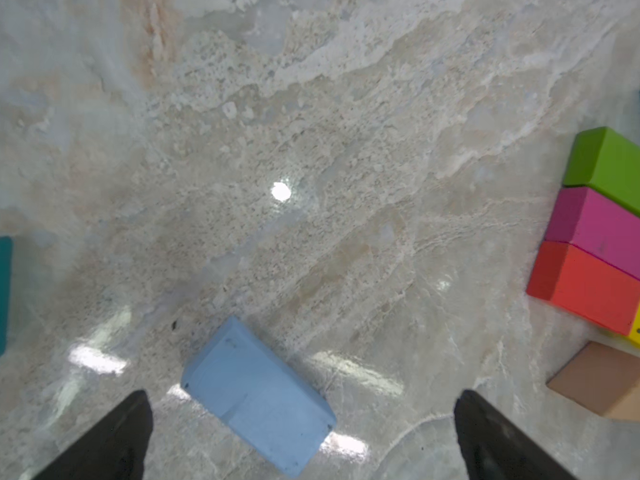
> how wide would u say the long block at [573, 279] is
Report lengths in cm.
3.0 centimeters.
> Whats the length of the long block at [573, 279]
Report lengths in cm.
6.3 centimeters.
> Any idea how far the long block at [573, 279] is from the purple block at [588, 223] (cm)?
2.8 centimeters.
